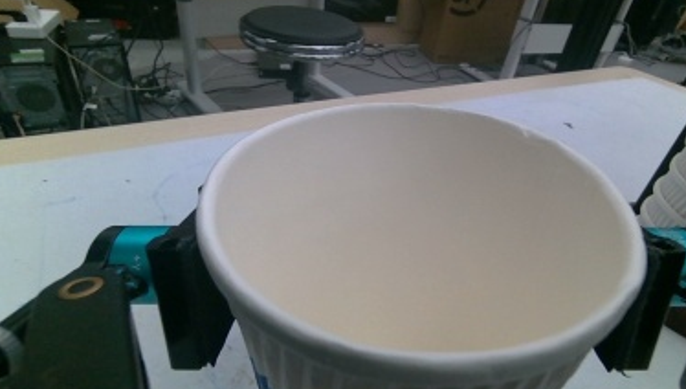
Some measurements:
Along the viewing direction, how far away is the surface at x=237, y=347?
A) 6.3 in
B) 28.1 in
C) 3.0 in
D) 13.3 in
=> A
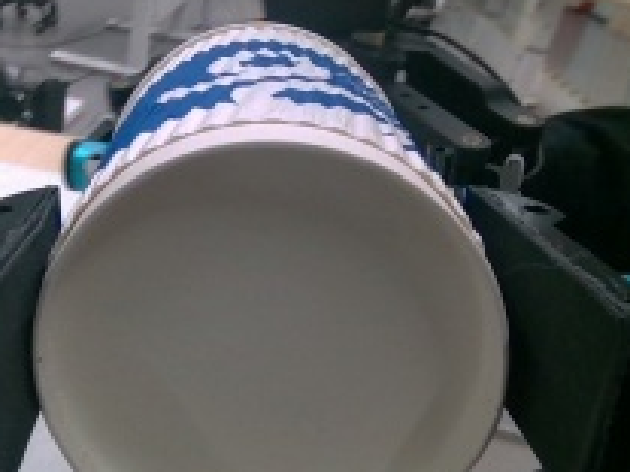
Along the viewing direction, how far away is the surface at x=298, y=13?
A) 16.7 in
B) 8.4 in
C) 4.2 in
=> B
